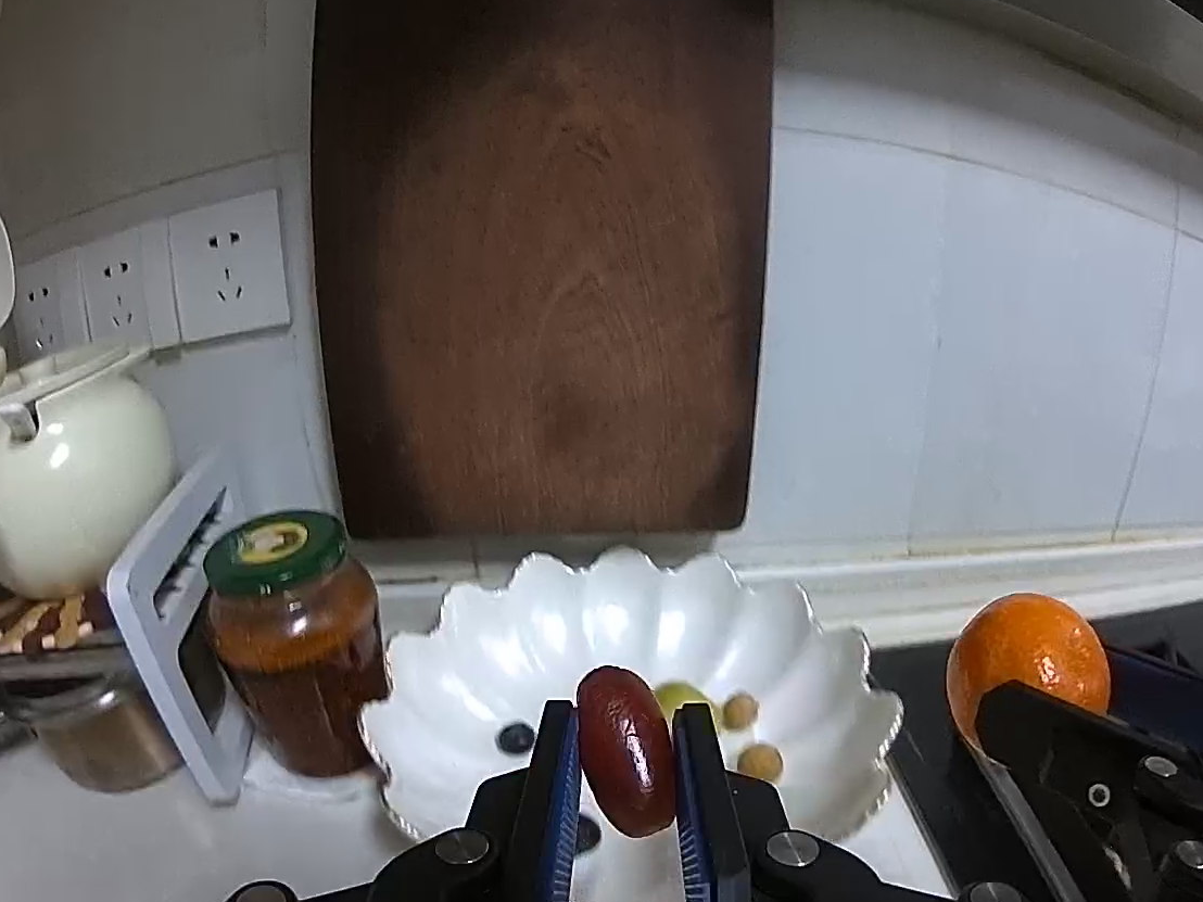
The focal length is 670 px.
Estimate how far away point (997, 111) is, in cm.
33.8
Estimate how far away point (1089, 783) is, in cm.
10.0
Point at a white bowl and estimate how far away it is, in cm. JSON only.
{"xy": [509, 649], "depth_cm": 42.8}
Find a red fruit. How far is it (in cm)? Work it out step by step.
Location: (623, 737)
Endpoints: (609, 666), (642, 836)
Size in the image = √((642 − 609)² + (836 − 666)²) = 173 px
Real size ≈ 3.2 cm
Distance from the camera = focal length × real size / size in the image = 670 × 3.2 / 173 = 12.4 cm
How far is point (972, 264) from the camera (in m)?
0.397
